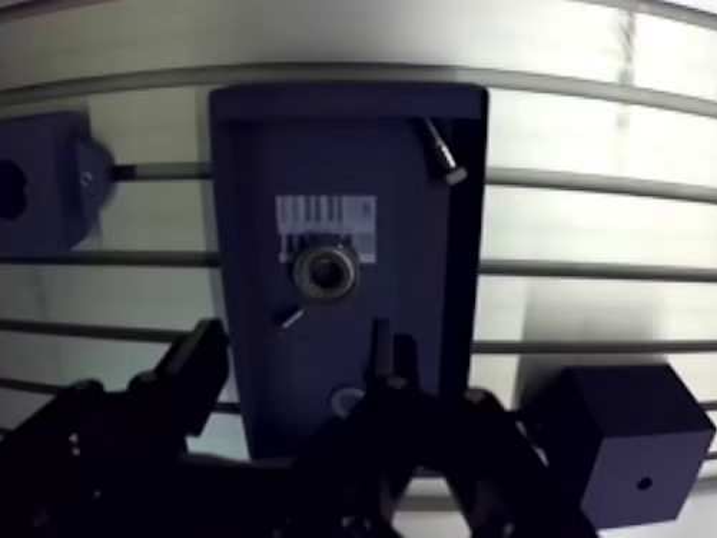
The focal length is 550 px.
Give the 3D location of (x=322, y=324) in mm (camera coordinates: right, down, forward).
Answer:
(-20, 30, 301)

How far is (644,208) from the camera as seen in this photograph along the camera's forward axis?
0.272m

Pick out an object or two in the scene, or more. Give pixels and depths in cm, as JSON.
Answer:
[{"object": "dark cube", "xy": [620, 442], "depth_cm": 24.7}, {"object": "tiny pin", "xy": [291, 318], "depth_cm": 29.3}]

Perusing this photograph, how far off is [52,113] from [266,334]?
17.4 cm

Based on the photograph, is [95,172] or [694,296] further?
[694,296]

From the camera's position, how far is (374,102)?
0.232 metres

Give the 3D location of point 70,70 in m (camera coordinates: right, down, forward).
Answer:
(-0.160, -0.110, 0.259)

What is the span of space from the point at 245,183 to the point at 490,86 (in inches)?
5.21

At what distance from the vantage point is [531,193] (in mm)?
274

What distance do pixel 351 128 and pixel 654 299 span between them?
0.662ft

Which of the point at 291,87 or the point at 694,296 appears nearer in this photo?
the point at 291,87

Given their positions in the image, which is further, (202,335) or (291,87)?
(291,87)

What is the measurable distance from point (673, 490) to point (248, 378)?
25.6cm

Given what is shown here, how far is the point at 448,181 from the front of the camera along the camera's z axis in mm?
250

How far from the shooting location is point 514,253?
28.6 cm

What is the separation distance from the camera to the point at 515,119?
0.260 metres

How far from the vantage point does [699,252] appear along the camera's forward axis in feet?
0.915

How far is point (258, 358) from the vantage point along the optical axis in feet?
1.004
